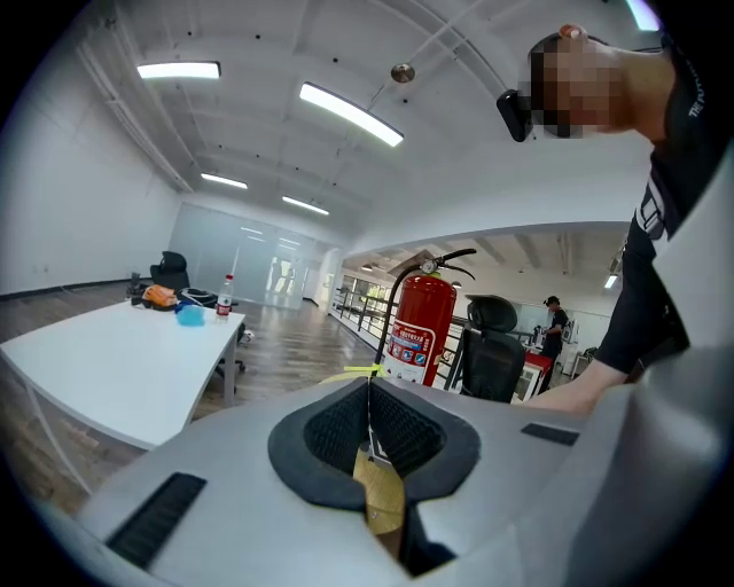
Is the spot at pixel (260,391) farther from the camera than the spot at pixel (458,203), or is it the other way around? The spot at pixel (458,203).
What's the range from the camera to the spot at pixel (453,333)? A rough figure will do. 8 feet.
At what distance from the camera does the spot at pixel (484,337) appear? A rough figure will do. 2 feet.
